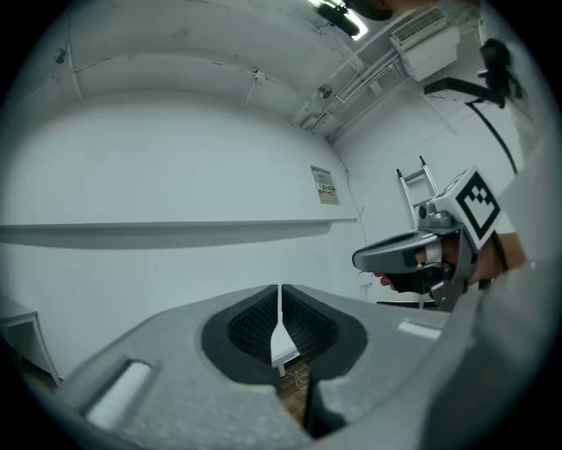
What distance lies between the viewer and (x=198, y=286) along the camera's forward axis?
2.679 feet

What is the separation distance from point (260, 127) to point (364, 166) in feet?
5.702

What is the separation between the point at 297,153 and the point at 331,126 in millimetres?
1179

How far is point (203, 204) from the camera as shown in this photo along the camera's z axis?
33.38 inches

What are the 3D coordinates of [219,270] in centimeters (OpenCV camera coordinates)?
(-46.7, 36.1, 92.8)

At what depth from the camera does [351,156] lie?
208.1cm

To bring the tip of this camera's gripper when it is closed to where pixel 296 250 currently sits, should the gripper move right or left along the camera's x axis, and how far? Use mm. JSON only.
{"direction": "right", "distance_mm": 148}

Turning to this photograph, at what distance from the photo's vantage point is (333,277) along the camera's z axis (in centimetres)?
151.9

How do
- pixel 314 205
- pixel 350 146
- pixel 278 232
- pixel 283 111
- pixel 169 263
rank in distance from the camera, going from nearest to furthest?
1. pixel 169 263
2. pixel 278 232
3. pixel 314 205
4. pixel 283 111
5. pixel 350 146

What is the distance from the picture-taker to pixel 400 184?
149.3 centimetres

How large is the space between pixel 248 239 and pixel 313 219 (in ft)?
2.279

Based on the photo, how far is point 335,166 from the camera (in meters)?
2.067

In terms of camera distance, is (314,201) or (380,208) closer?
(314,201)

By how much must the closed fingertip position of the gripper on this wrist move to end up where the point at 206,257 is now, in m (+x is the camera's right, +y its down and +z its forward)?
(-0.567, 0.203, 0.796)

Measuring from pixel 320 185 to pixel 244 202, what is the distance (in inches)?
44.99

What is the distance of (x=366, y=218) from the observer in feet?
6.177

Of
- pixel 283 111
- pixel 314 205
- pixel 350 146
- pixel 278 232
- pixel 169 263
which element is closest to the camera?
pixel 169 263

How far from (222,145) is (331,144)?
2.174m

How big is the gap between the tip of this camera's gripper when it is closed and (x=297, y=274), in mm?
1258

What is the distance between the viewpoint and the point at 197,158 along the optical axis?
2.976 ft

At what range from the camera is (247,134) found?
125.9 centimetres

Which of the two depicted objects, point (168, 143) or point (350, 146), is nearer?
point (168, 143)

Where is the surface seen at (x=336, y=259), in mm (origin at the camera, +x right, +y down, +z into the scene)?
(711, 471, 1594)

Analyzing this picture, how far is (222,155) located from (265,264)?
40.78 inches

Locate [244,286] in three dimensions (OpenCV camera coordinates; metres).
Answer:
(-0.294, 0.508, 0.987)

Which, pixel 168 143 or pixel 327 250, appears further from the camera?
pixel 327 250

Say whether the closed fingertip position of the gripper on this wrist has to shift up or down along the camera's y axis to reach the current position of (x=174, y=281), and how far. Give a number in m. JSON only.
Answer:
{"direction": "down", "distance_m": 0.359}
